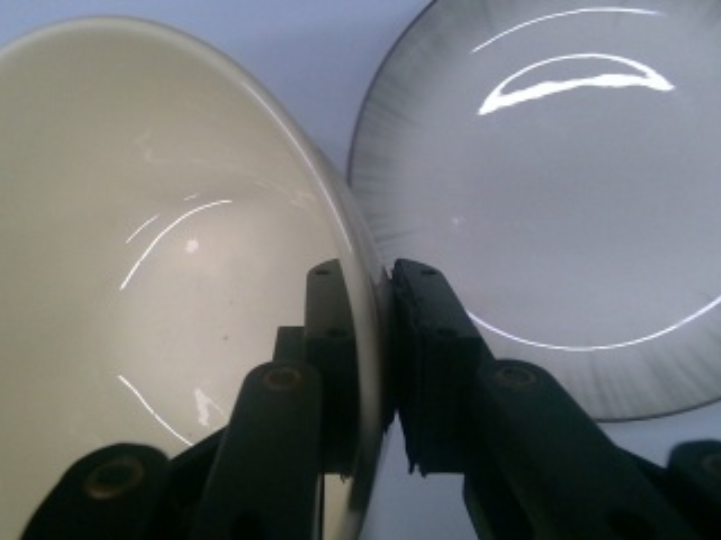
Q1. what is distance of the surface at 494,275 to the camera
[A] 12.9cm
[B] 21.8cm
A1. [B]

Q2. distance from camera to the surface at 289,34?
[A] 24.3cm
[B] 7.0cm
[C] 45.2cm
[D] 13.0cm
A2. [A]

Q3. Any idea how far the surface at 366,138 is from the surface at 289,34?
[A] 7.8cm
[B] 3.9cm
A3. [A]

Q4. Tell me the distance between the camera and the surface at 499,273.
[A] 31.5cm
[B] 21.8cm
A4. [B]

Q5. Distance of the surface at 390,221 from the lens?
[A] 36.3cm
[B] 22.0cm
A5. [B]

Q6. If I'm looking through this camera, how far away is the surface at 366,138?
[A] 12.0cm
[B] 21.2cm
A6. [B]

